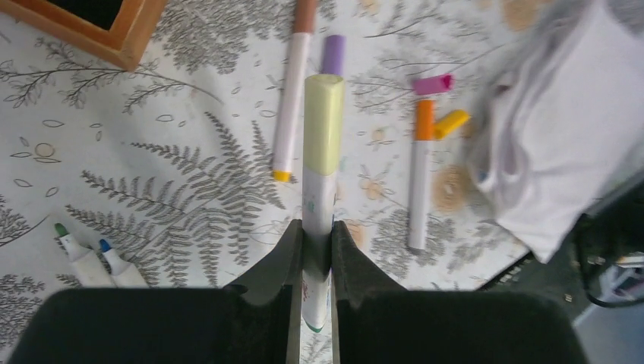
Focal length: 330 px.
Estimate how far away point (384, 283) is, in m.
0.079
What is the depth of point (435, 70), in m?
0.255
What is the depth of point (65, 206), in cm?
17.1
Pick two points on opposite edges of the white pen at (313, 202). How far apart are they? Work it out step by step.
Real span ≈ 1.1 cm
Edge pixels: (302, 202), (333, 203)
Span in pixels = sqrt((333 - 302)^2 + (203 - 202)^2) = 31 px
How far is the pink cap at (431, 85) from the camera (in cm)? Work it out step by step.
Real span ≈ 2.9 cm
Edge pixels: (413, 89), (452, 81)
Span in pixels = sqrt((452 - 413)^2 + (89 - 81)^2) = 40 px
Depth = focal length * real span / span in pixels = 330 * 2.9 / 40 = 23.9 cm
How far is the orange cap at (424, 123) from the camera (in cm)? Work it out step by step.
Real span ≈ 3.0 cm
Edge pixels: (424, 139), (426, 100)
Span in pixels = sqrt((426 - 424)^2 + (139 - 100)^2) = 39 px
Depth = focal length * real span / span in pixels = 330 * 3.0 / 39 = 25.4 cm
